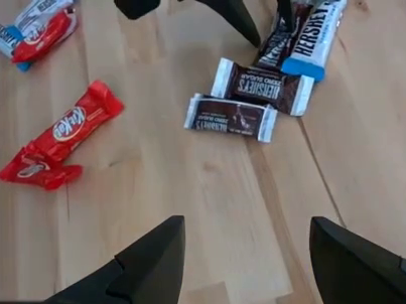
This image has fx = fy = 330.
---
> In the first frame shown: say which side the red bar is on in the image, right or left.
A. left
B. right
A.
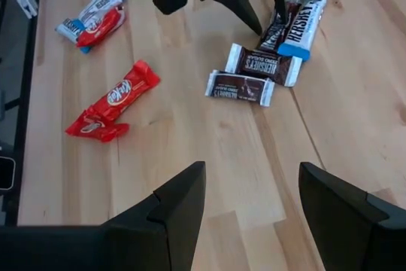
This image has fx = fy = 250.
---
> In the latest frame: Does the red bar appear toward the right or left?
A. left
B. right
A.
